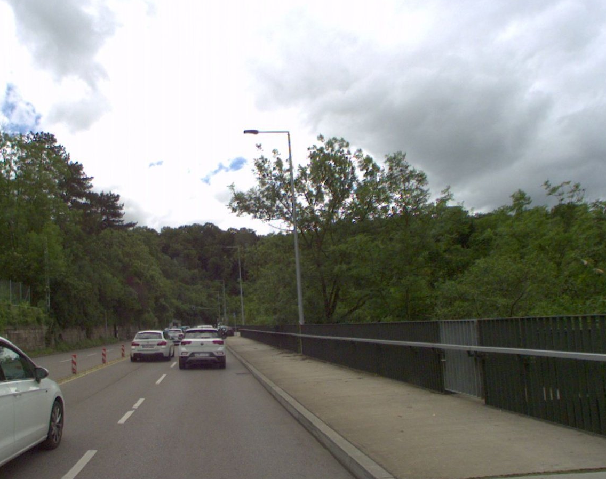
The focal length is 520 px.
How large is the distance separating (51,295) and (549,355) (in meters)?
38.9

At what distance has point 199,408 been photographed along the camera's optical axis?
31.2 ft

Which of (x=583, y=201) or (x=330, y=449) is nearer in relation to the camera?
(x=330, y=449)

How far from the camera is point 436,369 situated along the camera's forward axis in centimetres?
999

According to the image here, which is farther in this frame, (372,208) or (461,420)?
(372,208)

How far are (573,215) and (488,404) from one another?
16.1 metres

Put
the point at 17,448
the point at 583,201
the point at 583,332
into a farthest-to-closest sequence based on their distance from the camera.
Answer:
the point at 583,201
the point at 583,332
the point at 17,448

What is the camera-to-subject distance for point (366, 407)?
8611 mm

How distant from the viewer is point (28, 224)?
39.5m

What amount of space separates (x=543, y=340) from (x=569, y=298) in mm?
6321

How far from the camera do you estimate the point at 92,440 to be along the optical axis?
6425 millimetres

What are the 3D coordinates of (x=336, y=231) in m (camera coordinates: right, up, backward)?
(1.58, 0.33, -30.61)

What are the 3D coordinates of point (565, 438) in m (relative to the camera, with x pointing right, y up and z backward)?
(2.74, -2.15, -6.08)

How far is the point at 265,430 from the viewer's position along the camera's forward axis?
7.60 m

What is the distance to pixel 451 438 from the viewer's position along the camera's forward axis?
6153 millimetres

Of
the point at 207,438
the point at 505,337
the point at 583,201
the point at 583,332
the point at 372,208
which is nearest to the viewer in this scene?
the point at 583,332

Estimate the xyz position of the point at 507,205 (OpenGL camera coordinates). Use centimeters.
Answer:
(824, 120, -2497)

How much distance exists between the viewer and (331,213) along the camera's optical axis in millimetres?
25797

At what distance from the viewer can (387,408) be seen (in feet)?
27.7

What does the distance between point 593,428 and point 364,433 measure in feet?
7.85

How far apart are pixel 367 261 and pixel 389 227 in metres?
2.53

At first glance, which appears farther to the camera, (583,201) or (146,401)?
(583,201)

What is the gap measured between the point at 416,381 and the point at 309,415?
353 cm
